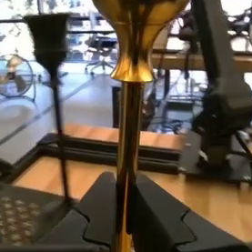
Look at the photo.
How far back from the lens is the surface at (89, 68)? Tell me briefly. 4833 mm.
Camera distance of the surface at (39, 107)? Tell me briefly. 3584 mm, roughly.
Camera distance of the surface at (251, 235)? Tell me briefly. 454 mm or so.
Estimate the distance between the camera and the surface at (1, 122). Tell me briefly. Roughly 3156 mm.
